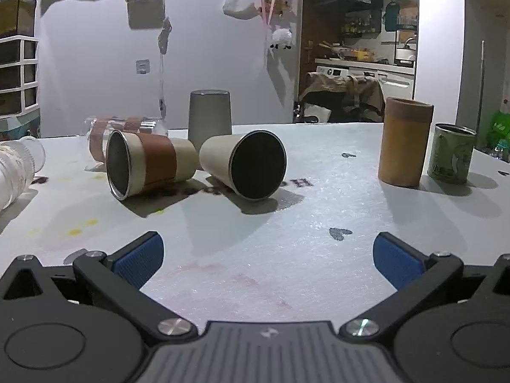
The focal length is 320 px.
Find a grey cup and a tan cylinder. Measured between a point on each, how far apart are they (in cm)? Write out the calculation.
Grey cup: at (208, 105), depth ≈ 45.9 cm
Tan cylinder: at (407, 119), depth ≈ 41.3 cm
Gap across the image ≈ 28.4 cm
Depth gap = 45.9 - 41.3 = 4.6 cm
Straight-line distance = √(gap across the image² + depth gap²) = √(28.4² + 4.6²) = 28.8 cm
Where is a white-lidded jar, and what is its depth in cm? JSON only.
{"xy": [3, 173], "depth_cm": 27.9}
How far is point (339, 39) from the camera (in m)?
3.588
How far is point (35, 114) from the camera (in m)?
1.019
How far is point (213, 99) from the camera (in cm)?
46.0
